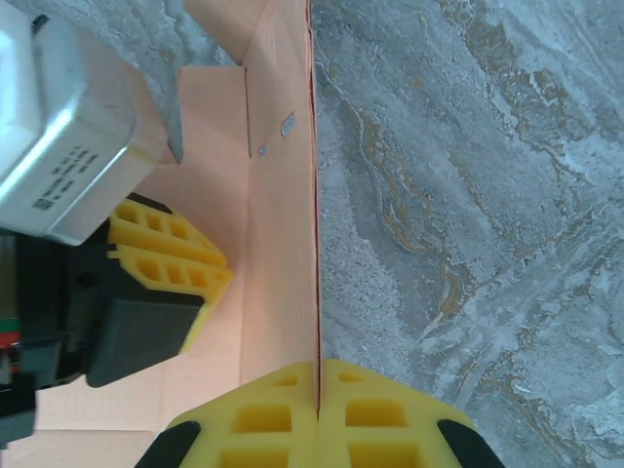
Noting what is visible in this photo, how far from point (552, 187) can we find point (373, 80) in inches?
4.85

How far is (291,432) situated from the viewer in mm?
61

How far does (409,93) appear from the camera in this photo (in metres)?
0.220

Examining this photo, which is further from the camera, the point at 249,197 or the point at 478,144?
the point at 478,144

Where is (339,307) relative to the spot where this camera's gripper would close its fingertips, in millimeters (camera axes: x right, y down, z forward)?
(13, 5, 115)

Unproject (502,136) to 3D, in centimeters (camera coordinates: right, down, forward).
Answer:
(11.2, -5.8, 22.3)

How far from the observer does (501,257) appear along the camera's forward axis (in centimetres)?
21.8

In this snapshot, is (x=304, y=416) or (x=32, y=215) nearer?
(x=304, y=416)

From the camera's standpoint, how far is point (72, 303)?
0.118 m

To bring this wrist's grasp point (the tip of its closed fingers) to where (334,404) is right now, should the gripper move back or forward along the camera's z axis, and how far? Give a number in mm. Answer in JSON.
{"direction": "back", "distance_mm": 24}

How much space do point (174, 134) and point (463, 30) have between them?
179 millimetres

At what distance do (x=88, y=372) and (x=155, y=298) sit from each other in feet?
0.152

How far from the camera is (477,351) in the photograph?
0.213 meters

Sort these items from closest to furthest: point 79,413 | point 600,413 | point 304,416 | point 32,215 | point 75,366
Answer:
point 304,416, point 32,215, point 75,366, point 79,413, point 600,413

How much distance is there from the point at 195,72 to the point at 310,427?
0.642ft

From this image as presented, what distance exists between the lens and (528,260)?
220 millimetres

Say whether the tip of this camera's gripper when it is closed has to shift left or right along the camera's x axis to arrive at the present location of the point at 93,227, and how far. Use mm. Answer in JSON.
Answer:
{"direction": "left", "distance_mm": 65}

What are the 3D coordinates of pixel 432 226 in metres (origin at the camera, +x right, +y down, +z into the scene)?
(0.067, -0.004, 0.216)

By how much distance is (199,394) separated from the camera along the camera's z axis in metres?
0.188

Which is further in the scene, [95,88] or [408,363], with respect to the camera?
[408,363]

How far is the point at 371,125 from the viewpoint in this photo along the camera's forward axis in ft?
0.710

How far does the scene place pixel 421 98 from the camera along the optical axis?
220 millimetres

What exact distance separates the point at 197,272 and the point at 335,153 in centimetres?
10.1

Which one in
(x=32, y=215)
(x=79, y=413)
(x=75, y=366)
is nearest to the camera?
(x=32, y=215)

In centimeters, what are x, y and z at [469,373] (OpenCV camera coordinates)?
(8.8, 7.8, 21.2)

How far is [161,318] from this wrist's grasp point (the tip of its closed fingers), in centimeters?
7.3

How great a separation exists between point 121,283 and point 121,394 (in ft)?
0.286
